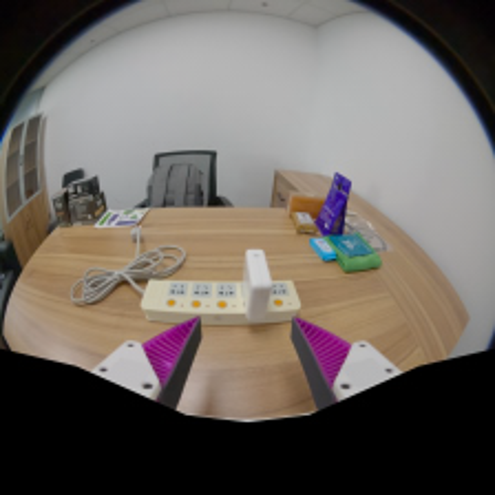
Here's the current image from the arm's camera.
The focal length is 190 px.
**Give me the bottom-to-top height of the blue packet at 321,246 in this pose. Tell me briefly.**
Its top is 2.3 cm up.

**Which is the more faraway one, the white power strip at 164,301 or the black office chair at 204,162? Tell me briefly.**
The black office chair is more distant.

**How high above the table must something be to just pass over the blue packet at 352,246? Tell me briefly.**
Its top is 3.2 cm up.

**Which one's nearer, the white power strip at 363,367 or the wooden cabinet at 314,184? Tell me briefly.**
The white power strip, I think.

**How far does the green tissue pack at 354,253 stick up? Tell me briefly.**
I'd say 3.2 cm.

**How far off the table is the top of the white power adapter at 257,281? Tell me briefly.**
Its top is 11.5 cm up.

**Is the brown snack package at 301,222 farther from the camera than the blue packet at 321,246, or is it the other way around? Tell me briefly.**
The brown snack package.

